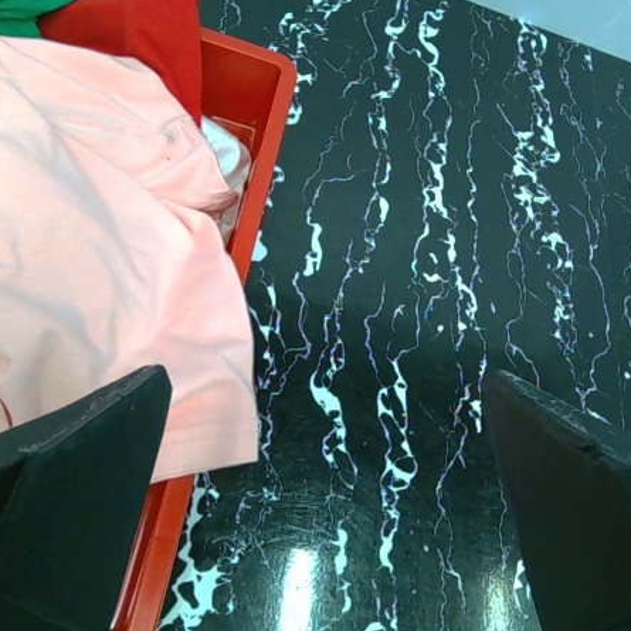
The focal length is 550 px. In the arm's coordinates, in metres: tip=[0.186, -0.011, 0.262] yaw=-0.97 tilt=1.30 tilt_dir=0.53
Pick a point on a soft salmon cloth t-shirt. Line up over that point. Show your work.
Soft salmon cloth t-shirt: pixel (51, 258)
Where the gripper would land: (229, 491)
Error right in the picture ≈ -0.111 m
Error up in the picture ≈ 0.096 m
Picture right, in the arm's axes = (cos(yaw), sin(yaw)) = (cos(-0.97), sin(-0.97)) = (0.565, -0.825)
Picture up, in the arm's axes = (-sin(yaw), cos(yaw)) = (0.825, 0.565)
Move = error right * picture right + error up * picture up = -0.111 * (0.565, -0.825) + 0.096 * (0.825, 0.565) = (0.016, 0.146) m
Goal = tip + move = (0.186, -0.011) + (0.016, 0.146) = (0.202, 0.135) m
Distance to move = sqrt(0.016^2 + 0.146^2) = 0.147 m
Lined up to begin with (within 0.02 m)? 0.147 >= 0.02, so no
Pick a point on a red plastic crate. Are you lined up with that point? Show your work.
Red plastic crate: pixel (247, 80)
Where the gripper would land: (229, 491)
Error right in the picture ≈ -0.020 m, ignoring height (the point only appears right of the landing spot because of the viewpoint)
Error up in the picture ≈ 0.309 m
Picture right, in the arm's axes = (cos(yaw), sin(yaw)) = (cos(-0.97), sin(-0.97)) = (0.565, -0.825)
Picture up, in the arm's axes = (-sin(yaw), cos(yaw)) = (0.825, 0.565)
Move = error right * picture right + error up * picture up = -0.020 * (0.565, -0.825) + 0.309 * (0.825, 0.565) = (0.244, 0.191) m
Goal = tip + move = (0.186, -0.011) + (0.244, 0.191) = (0.430, 0.180) m
Distance to move = sqrt(0.244^2 + 0.191^2) = 0.310 m
Lined up (within 0.02 m)? 0.310 >= 0.02, so no
